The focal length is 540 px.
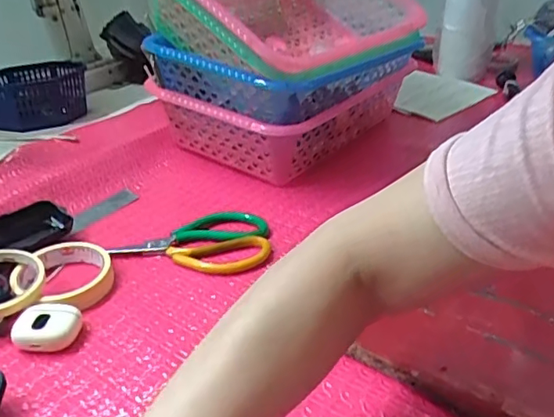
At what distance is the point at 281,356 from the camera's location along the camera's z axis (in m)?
0.277

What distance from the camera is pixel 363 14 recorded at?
2.633 ft

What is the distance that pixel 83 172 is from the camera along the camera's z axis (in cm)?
69.9

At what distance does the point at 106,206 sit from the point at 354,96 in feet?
1.104

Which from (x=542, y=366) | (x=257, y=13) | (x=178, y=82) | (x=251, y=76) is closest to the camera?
(x=542, y=366)

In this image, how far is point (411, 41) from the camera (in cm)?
75.8

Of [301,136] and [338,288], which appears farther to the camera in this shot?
[301,136]

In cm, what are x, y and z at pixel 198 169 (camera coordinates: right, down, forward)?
(-10.5, -5.2, 72.8)

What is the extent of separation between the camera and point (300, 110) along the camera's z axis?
0.605 m

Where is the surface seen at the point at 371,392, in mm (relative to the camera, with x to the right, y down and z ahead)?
(69, 135, 400)

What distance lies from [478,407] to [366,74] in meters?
0.446

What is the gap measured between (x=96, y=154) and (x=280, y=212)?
266mm

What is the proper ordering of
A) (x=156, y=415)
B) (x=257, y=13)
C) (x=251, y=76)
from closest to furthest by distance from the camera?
(x=156, y=415), (x=251, y=76), (x=257, y=13)

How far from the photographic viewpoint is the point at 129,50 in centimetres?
93.4

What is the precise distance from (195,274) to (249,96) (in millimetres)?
210

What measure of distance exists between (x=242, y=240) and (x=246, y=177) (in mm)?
138

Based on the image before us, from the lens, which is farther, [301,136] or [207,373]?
[301,136]

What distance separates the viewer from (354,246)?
297mm

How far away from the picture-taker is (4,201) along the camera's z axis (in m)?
0.630

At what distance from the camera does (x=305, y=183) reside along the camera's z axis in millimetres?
692

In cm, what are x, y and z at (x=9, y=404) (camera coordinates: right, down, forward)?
(-20.0, 14.7, 40.7)

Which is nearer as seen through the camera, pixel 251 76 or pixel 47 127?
pixel 251 76

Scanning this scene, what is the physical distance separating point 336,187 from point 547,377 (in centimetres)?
35.0
